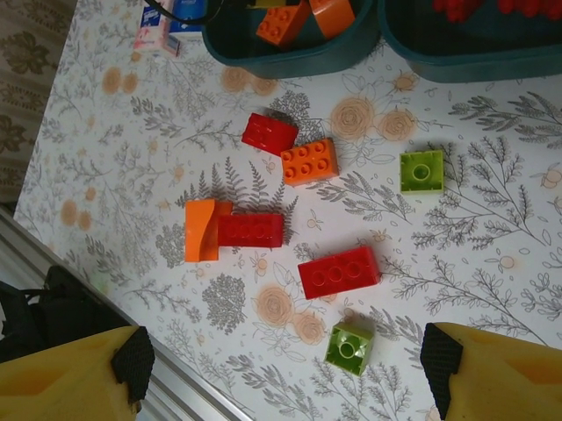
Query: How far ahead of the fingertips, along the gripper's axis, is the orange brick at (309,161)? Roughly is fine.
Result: It's 9 inches.
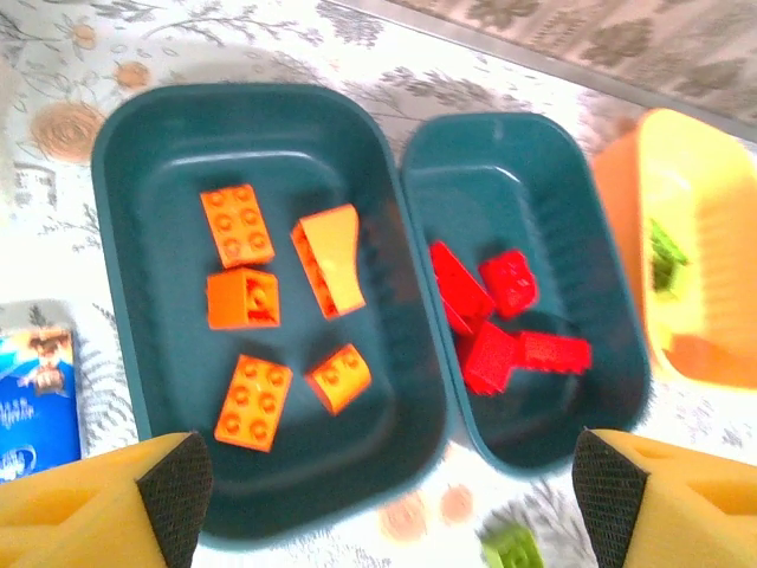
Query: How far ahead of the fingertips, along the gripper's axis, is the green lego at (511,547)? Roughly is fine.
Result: It's 5 inches.
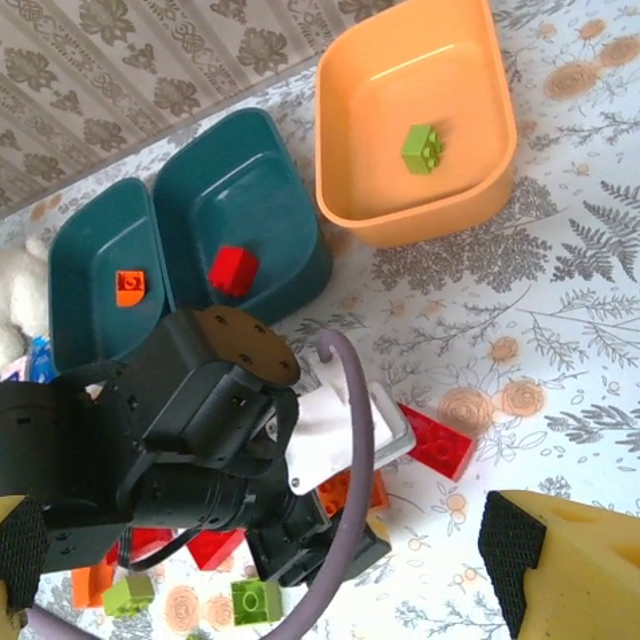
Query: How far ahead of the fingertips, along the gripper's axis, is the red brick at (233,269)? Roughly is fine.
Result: It's 17 inches.
